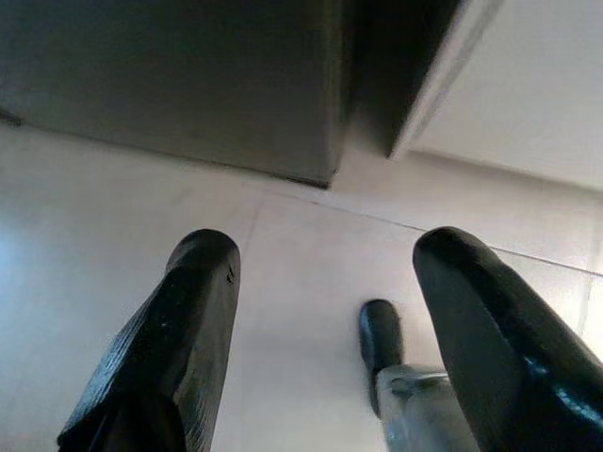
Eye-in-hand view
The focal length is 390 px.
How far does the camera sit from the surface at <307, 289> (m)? 0.655
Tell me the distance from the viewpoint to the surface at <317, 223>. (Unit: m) 0.666
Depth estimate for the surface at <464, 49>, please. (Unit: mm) 323
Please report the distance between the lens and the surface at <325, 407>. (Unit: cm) 62.4
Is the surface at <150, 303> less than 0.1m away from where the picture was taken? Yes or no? yes
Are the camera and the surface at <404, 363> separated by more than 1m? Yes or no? no
